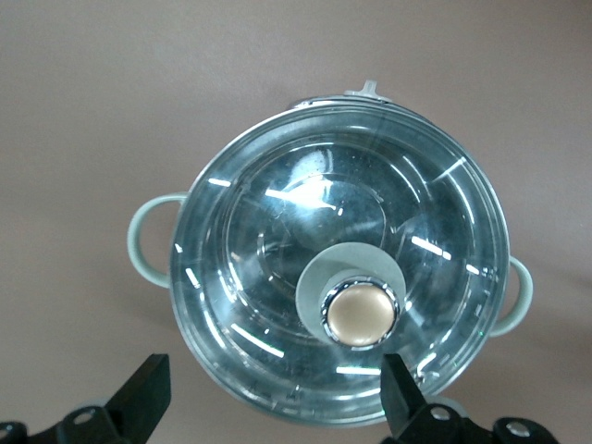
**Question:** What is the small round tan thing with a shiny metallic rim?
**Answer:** A lid knob

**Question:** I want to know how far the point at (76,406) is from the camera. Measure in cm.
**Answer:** The distance from the camera to the point at (76,406) is 41.5 cm.

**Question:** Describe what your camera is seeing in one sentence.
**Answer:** A round pot with two pale side handles and a clear glass lid sits on a plain brownish surface, with two black gripper fingers at the bottom of the view.

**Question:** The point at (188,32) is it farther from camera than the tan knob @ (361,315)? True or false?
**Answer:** True.

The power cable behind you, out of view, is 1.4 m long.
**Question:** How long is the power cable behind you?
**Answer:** 1.4 m

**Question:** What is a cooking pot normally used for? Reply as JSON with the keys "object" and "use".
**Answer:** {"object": "cooking pot", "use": "cooking food such as soups and stews"}

